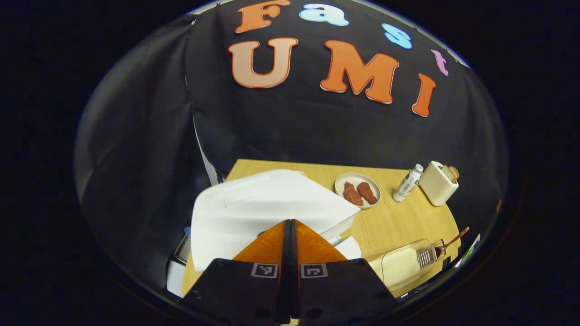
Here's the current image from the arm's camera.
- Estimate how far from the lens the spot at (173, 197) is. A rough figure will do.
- 0.54 meters
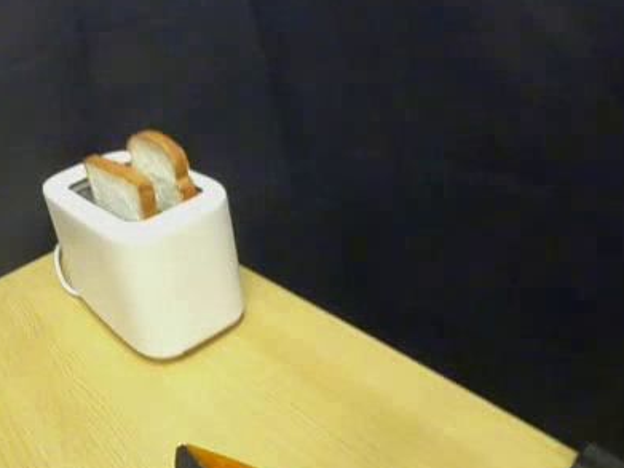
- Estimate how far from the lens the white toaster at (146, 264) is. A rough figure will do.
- 0.39 meters
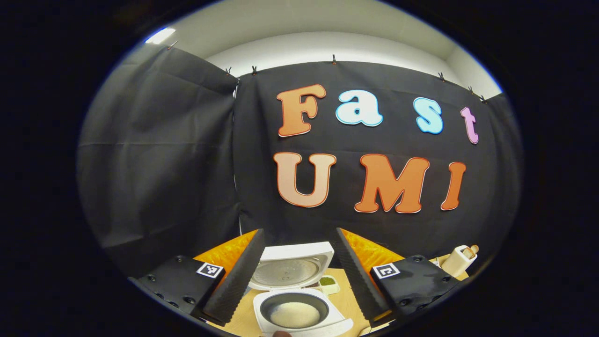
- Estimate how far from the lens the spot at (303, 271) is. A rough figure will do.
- 0.29 meters
